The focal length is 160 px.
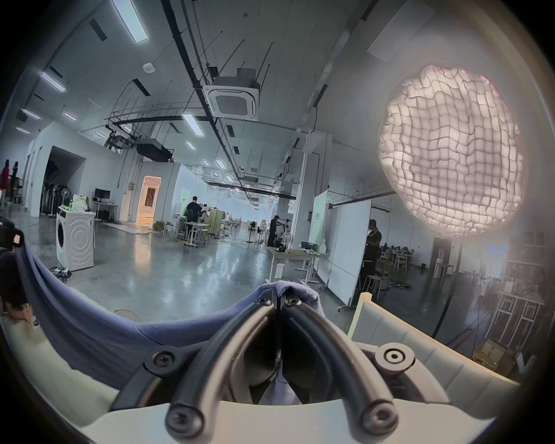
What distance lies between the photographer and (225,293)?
2350mm

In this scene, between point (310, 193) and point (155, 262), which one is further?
point (310, 193)

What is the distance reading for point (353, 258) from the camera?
249.3 cm

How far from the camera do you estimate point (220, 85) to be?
2.03 metres

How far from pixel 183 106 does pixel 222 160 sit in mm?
3316

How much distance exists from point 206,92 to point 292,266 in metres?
4.69

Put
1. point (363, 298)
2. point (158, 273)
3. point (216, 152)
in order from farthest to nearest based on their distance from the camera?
point (216, 152), point (158, 273), point (363, 298)

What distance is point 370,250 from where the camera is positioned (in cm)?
339.6

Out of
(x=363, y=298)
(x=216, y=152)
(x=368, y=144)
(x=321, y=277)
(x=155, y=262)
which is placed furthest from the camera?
(x=216, y=152)

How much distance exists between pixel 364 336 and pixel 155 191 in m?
8.06

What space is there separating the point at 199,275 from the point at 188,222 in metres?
3.24

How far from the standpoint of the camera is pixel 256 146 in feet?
22.98

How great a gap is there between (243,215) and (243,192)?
99.0 cm

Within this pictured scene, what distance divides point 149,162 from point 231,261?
6049 mm

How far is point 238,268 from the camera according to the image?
369.4cm

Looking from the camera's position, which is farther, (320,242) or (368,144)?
(368,144)

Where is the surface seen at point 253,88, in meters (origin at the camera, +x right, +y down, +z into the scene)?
(-0.389, -2.176, 2.098)

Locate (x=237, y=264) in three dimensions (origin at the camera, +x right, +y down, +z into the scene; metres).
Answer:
(-1.016, 1.069, 4.019)

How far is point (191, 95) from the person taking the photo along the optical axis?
126.14 inches

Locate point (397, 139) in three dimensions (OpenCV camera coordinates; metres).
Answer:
(0.574, -0.396, 0.585)

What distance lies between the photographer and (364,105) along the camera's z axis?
3.53 metres

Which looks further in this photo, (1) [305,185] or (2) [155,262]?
(1) [305,185]

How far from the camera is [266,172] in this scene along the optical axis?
25.023ft
